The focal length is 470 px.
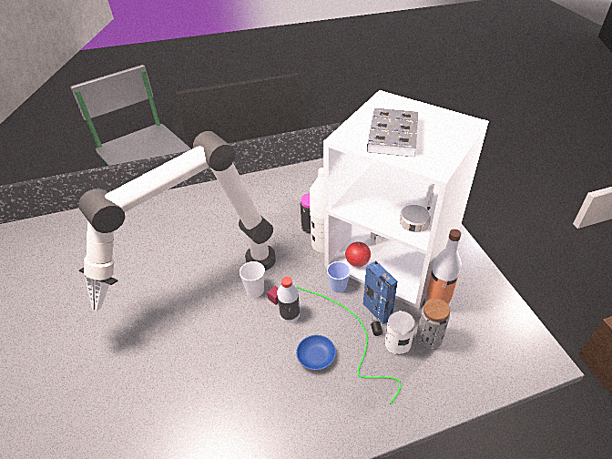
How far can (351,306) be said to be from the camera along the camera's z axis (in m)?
1.423

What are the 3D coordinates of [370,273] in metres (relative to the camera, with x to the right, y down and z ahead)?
(0.180, 0.123, 1.305)

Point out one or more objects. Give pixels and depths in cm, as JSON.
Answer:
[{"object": "bottle", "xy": [445, 270], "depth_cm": 126.3}, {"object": "can", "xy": [400, 332], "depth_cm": 122.3}, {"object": "book", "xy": [393, 132], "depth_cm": 118.1}, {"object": "jar", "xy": [433, 323], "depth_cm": 122.0}]

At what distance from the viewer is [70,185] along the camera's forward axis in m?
1.725

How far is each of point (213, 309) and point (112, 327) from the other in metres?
0.288

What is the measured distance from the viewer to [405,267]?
59.42 inches

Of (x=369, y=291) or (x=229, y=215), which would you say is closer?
(x=369, y=291)

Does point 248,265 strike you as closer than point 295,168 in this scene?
Yes

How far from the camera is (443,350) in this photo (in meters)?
1.301

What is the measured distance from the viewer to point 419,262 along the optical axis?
4.990ft

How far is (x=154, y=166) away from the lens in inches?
69.74

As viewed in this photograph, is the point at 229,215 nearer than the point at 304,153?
Yes

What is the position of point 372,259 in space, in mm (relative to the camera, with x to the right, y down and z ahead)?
(222, 98, 1540)

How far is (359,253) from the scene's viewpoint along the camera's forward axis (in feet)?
4.811

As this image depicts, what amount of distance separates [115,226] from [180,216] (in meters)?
0.618

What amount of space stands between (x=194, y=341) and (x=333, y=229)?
521 mm

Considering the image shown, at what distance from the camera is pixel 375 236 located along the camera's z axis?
156.1cm

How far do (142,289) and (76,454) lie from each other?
1.631 ft
